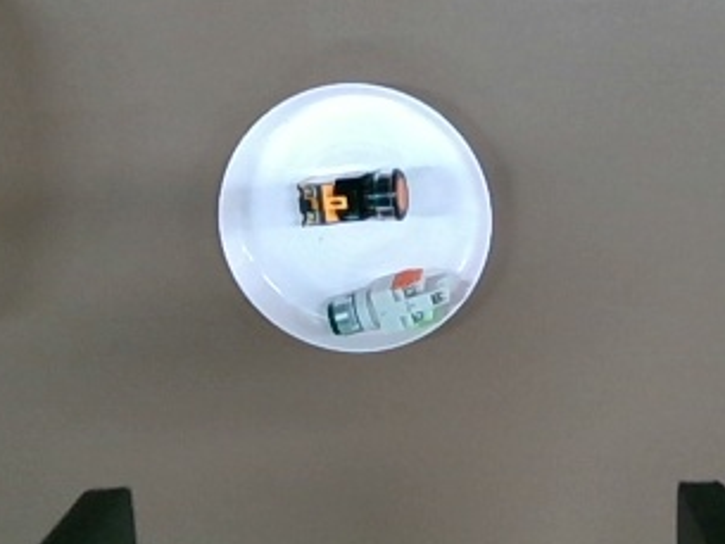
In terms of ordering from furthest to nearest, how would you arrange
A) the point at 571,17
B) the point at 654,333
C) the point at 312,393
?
the point at 312,393
the point at 654,333
the point at 571,17

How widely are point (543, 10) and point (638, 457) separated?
0.320 meters

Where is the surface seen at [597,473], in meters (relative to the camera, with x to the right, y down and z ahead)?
(0.168, 0.143, 0.659)

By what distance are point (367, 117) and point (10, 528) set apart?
16.25 inches

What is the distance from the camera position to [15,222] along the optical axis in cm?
67.9

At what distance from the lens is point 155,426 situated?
702mm

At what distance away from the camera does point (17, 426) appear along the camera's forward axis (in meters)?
0.719

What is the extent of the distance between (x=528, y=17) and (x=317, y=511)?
38.5cm

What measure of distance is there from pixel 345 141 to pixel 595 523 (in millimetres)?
326

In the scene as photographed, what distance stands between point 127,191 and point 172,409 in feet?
0.530

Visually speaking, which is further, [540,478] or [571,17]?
[540,478]

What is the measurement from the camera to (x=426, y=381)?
661mm

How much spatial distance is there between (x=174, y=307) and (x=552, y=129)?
294 millimetres

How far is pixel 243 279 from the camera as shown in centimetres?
64.4

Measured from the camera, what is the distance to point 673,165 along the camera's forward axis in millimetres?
595

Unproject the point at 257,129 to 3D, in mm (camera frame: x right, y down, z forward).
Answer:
(-69, -96, 618)

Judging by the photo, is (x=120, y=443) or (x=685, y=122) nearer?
(x=685, y=122)

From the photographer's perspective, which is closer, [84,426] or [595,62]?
[595,62]

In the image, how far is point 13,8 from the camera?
2.099 feet

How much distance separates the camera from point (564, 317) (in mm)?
634

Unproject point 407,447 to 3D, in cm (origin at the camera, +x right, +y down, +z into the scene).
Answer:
(3.4, 12.4, 67.6)

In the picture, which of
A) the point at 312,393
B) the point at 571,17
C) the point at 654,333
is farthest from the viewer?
the point at 312,393

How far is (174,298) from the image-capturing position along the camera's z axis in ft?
2.213
